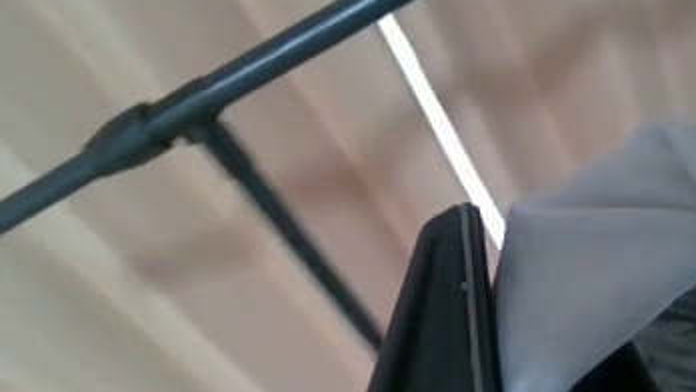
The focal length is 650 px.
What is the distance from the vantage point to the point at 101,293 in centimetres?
82.8

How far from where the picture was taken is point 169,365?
35.47 inches

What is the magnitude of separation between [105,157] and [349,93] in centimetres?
32.3

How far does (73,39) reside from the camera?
663mm

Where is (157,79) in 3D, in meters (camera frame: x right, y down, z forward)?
(-0.184, -0.111, 0.676)

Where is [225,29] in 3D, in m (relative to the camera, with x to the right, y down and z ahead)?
(-0.119, -0.162, 0.681)

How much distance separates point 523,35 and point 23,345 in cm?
71.3

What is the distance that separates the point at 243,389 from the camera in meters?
0.930

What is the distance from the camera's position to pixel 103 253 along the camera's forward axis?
0.791m

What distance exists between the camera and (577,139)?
76.7 centimetres

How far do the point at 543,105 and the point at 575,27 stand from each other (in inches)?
3.64

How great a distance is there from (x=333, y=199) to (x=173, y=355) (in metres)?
0.317

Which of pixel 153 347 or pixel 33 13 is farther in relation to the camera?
pixel 153 347

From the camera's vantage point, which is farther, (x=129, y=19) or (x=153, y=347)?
(x=153, y=347)

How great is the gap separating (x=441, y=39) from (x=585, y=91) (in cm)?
19.1

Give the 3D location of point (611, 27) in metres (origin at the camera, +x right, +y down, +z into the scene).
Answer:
(0.281, -0.183, 0.691)

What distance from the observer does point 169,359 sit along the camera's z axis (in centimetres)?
89.6

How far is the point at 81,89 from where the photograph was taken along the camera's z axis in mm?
689

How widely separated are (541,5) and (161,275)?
1.747 feet

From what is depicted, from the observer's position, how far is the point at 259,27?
2.280 ft
